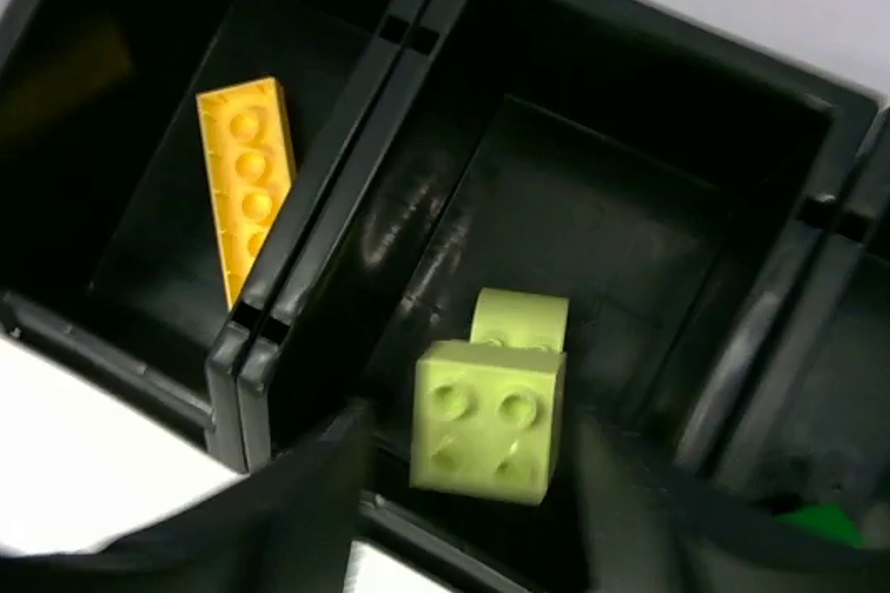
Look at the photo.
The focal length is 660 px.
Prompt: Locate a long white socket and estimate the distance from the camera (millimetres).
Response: I'd need a view that shows the long white socket, and this one doesn't.

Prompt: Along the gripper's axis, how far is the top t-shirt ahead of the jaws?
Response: I can't tell, because I don't see any top t-shirt.

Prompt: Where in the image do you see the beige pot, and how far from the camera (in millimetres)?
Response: The camera can't see the beige pot from here.

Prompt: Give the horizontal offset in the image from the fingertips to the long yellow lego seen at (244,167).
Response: Centering the tool tip on the long yellow lego seen at (244,167) calls for a sideways translation of 86 mm left.

